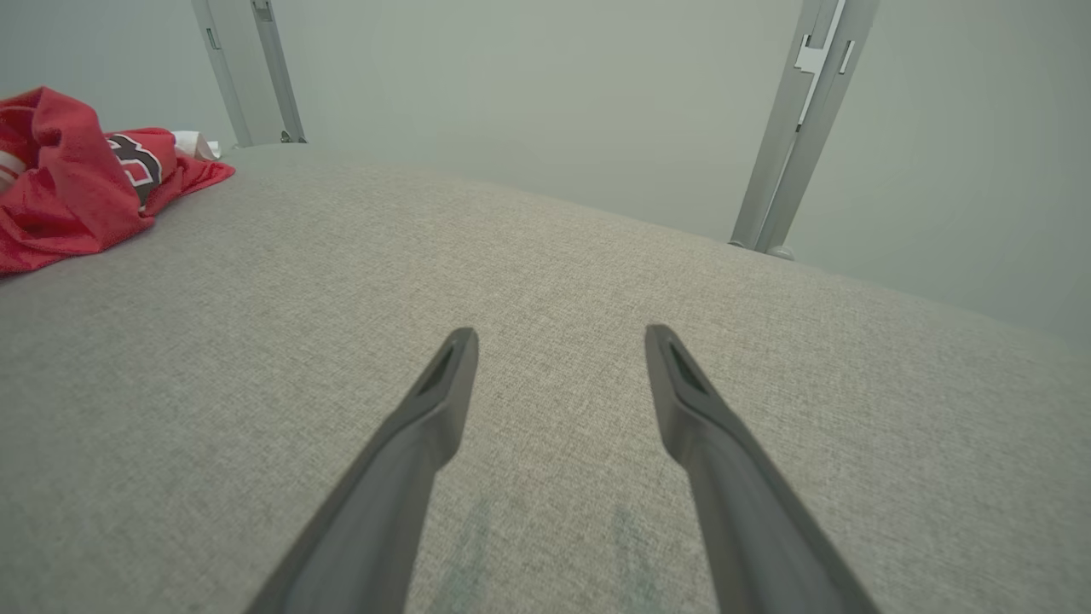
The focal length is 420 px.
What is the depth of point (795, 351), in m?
0.213
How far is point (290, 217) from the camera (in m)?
0.315
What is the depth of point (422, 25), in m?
0.696
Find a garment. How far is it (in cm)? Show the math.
Position in the image: (77, 180)
Endpoints: (83, 103), (122, 240)
Size in pixels = sqrt((122 - 83)^2 + (240 - 103)^2) = 142 px
Physical size ≈ 8.9 cm
Distance from the camera = focal length * physical size / size in pixels = 420 * 8.9 / 142 = 26.3 cm
